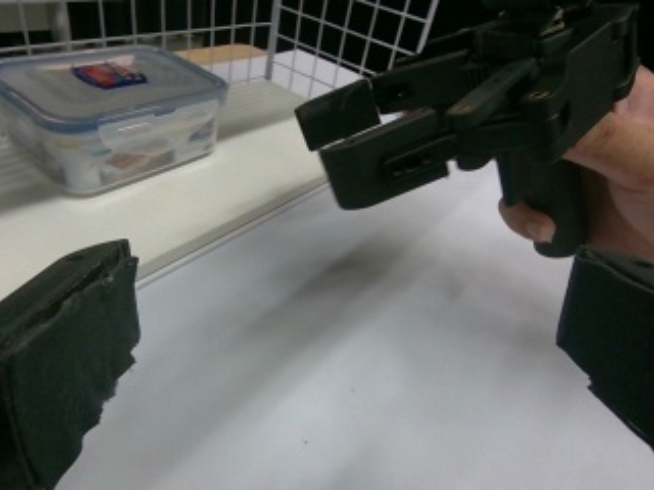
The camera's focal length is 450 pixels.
<question>How much distance separates the camera from the spot at pixel (509, 190)?
1) 211 millimetres 2) 422 millimetres</question>
<answer>1</answer>
<question>The small label near (109, 72) and the spot at pixel (238, 111): how much farther off is the second one?
1) 283 millimetres 2) 73 millimetres 3) 181 millimetres 4) 115 millimetres</question>
<answer>4</answer>
<question>In this picture, how far from the camera is the spot at pixel (350, 331)?
1) 236 millimetres 2) 62 millimetres 3) 121 millimetres</question>
<answer>1</answer>
